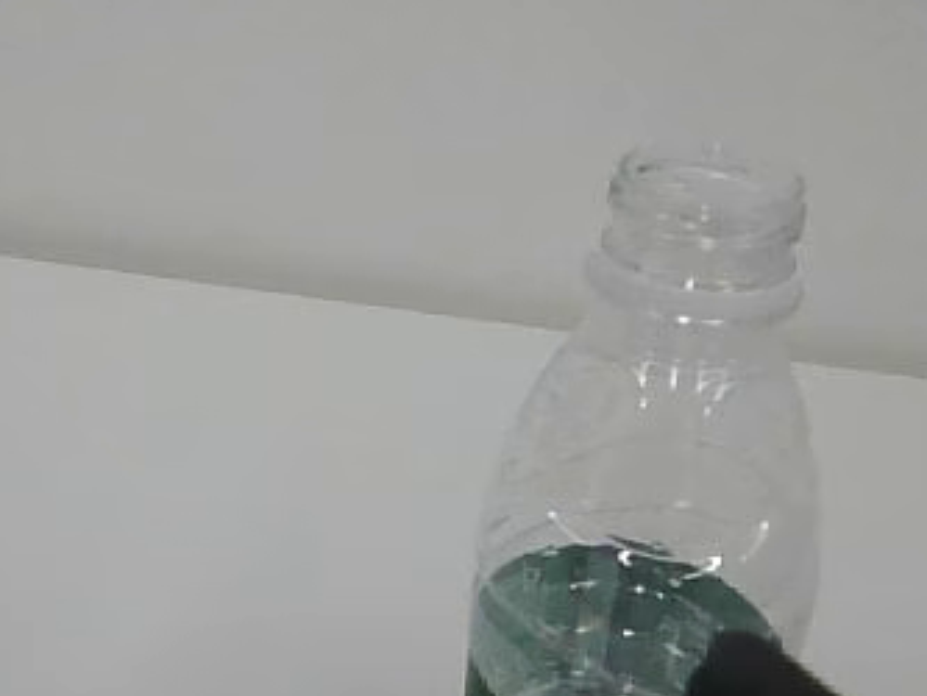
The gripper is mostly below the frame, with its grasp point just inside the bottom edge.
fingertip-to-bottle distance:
11.0 cm
